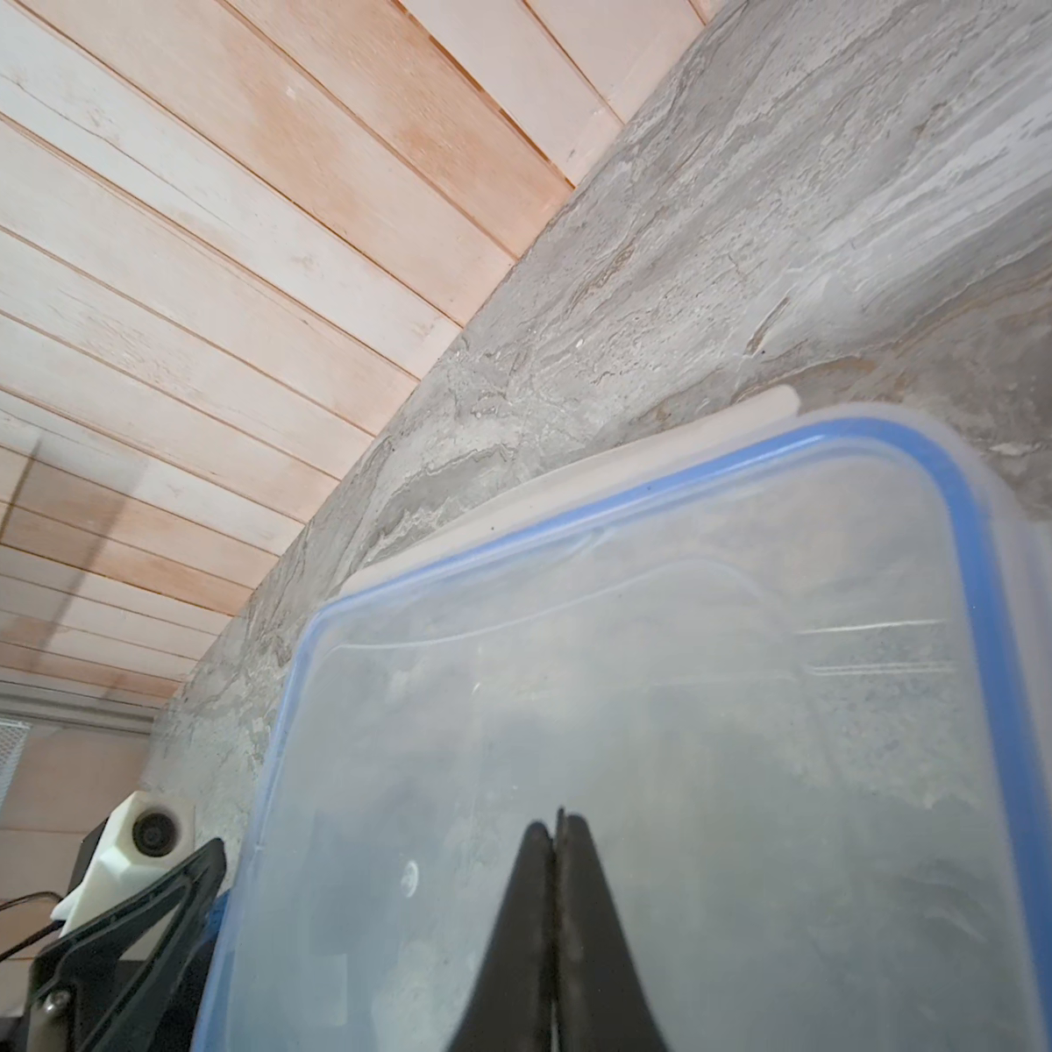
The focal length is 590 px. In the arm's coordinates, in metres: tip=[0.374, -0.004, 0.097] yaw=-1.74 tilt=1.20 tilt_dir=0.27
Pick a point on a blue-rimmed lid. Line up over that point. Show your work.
Blue-rimmed lid: at (721, 663)
Going straight down, the gripper lands at: (840, 870)
Error right in the image ~ -0.027 m
Error up in the image ~ 0.057 m
Image right, in the arm's axes = (cos(yaw), sin(yaw)) = (cos(-1.74), sin(-1.74)) = (-0.168, -0.986)
Image up, in the arm's axes = (-sin(yaw), cos(yaw)) = (0.986, -0.168)
Move = error right * image right + error up * image up = -0.027 * (-0.168, -0.986) + 0.057 * (0.986, -0.168) = (0.061, 0.017) m
Goal = tip + move = (0.374, -0.004) + (0.061, 0.017) = (0.435, 0.013) m
Distance to move = sqrt(0.061**2 + 0.017**2) = 0.063 m
Lined up already (within 0.02 m)? 0.063 >= 0.02, so no
